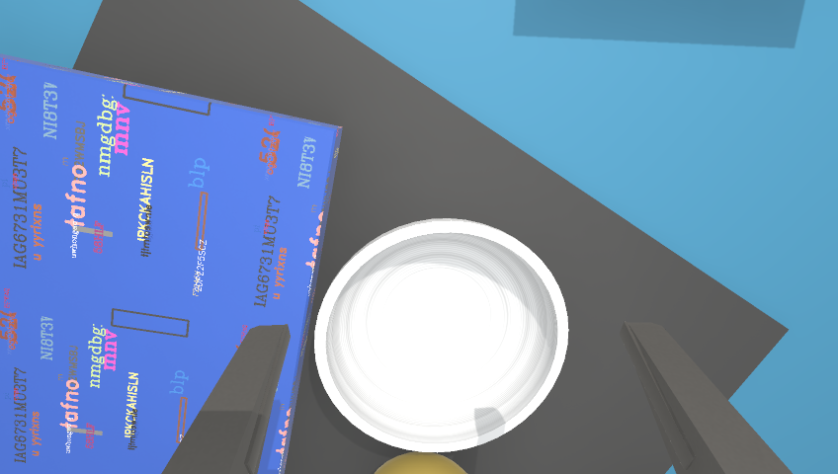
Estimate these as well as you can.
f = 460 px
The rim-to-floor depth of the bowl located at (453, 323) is 2.3 centimetres.
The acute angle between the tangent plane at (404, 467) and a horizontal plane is 84°.
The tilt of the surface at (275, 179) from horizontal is 0°.
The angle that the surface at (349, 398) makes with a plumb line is 9°.
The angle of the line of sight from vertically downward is 16°.
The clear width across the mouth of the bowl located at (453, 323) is 8.9 centimetres.
